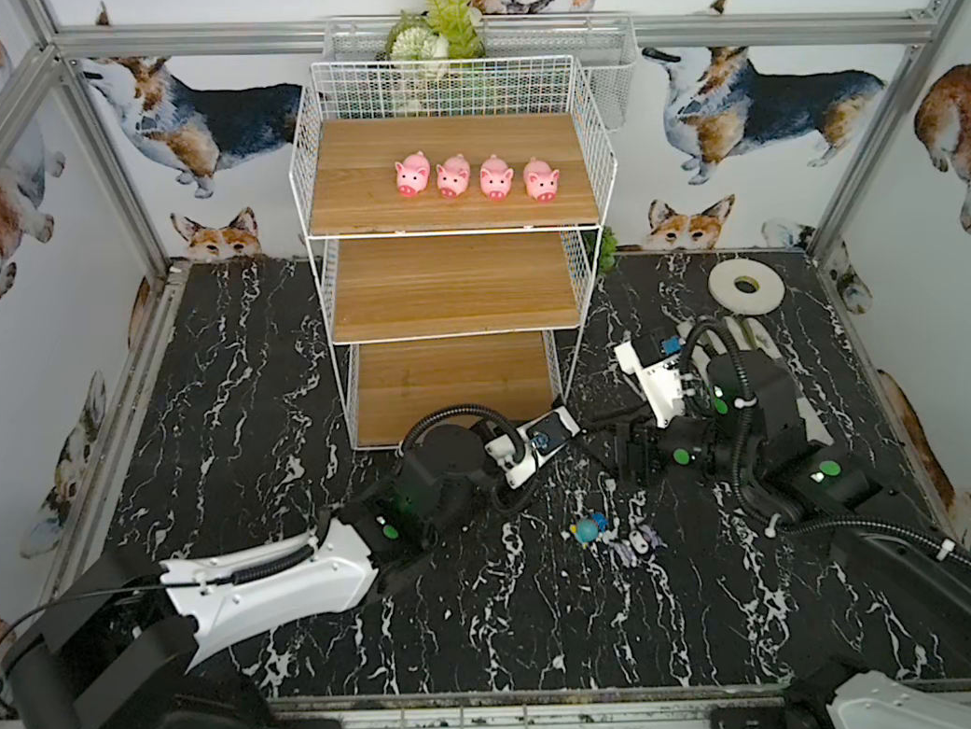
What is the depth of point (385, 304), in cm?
84.7
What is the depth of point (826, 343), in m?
1.120
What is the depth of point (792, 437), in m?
0.600
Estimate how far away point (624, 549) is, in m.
0.878
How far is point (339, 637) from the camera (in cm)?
83.7
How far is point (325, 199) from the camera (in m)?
0.721
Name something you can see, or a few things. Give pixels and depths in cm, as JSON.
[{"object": "black purple kuromi figure", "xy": [642, 541], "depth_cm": 87.9}, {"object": "white tape roll", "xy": [739, 284], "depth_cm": 119.4}, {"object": "teal small toy figure", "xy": [586, 531], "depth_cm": 89.8}, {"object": "small potted green plant", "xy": [610, 238], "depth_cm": 105.9}]
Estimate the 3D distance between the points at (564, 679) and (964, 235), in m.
0.779
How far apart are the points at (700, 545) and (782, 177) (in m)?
0.626
